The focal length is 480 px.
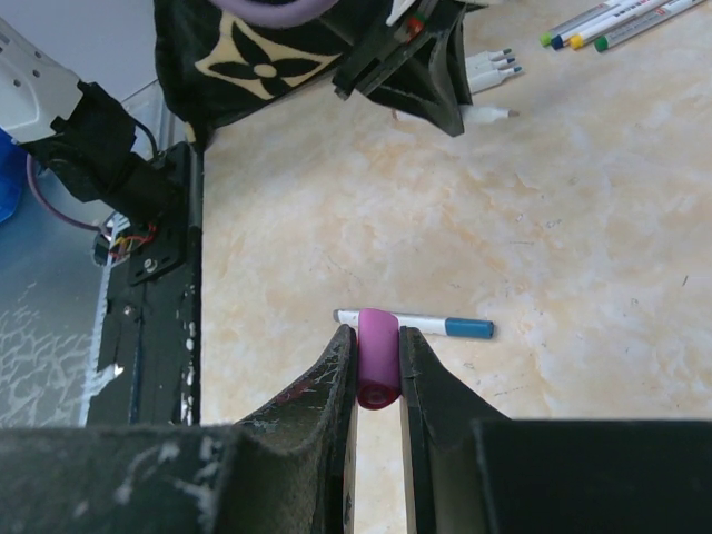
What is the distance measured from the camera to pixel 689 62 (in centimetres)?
33.6

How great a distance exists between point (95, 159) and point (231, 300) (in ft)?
0.607

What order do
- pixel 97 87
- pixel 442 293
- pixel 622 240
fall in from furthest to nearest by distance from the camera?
1. pixel 97 87
2. pixel 442 293
3. pixel 622 240

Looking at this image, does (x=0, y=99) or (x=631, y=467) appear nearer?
(x=631, y=467)

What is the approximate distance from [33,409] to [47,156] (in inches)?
9.71

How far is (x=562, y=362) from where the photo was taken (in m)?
0.279

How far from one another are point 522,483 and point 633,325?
0.928ft

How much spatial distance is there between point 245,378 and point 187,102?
1.197ft

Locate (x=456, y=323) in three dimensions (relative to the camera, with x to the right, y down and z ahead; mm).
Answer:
(67, 37, 315)

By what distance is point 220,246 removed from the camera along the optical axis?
0.495 metres

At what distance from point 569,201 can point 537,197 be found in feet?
0.075

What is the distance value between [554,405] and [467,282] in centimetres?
10.4

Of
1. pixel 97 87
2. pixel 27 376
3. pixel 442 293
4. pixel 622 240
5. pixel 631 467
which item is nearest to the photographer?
pixel 631 467

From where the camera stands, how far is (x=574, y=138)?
352mm

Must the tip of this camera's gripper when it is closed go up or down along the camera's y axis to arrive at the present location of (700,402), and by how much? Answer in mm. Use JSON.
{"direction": "down", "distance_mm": 49}

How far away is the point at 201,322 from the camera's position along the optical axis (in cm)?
45.2

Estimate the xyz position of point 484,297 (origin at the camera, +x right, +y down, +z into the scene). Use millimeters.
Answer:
(89, 21, 325)

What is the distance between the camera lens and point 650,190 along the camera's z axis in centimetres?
30.3

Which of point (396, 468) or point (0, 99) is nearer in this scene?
point (396, 468)

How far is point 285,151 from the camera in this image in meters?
0.522

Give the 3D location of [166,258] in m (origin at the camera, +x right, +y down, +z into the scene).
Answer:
(-0.193, -0.008, 0.512)

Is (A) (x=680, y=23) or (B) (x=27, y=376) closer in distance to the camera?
(A) (x=680, y=23)

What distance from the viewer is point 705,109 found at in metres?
0.311

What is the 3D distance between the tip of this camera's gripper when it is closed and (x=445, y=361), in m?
0.180

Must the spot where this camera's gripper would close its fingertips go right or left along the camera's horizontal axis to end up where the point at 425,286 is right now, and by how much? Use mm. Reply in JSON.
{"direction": "right", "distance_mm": 42}

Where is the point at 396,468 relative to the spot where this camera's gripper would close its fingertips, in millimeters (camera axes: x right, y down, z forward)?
(16, 105, 149)

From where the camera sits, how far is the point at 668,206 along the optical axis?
0.292 meters
